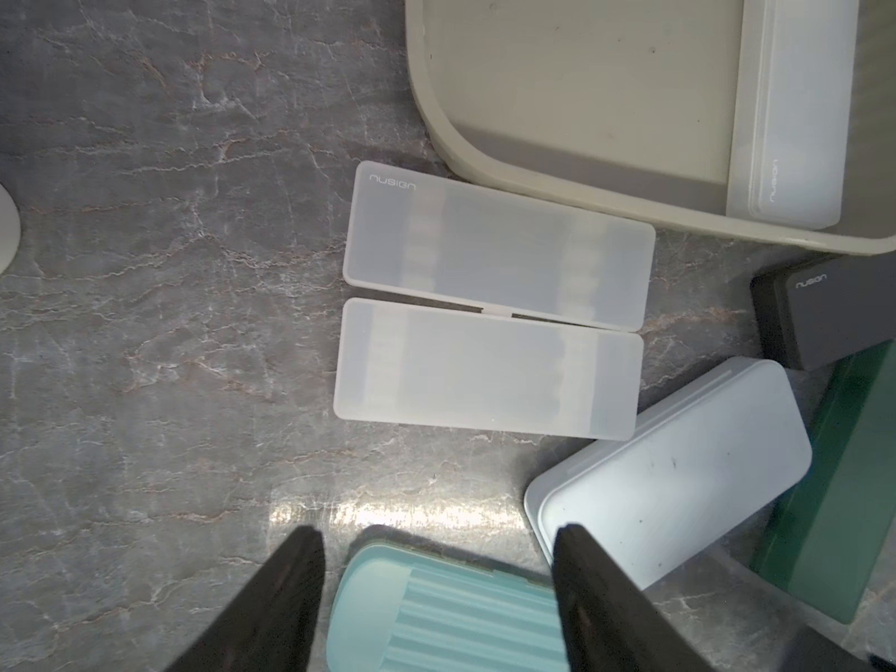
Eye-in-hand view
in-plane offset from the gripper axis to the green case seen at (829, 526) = Right 0.29 m / down 0.15 m.
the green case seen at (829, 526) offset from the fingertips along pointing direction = 0.12 m.
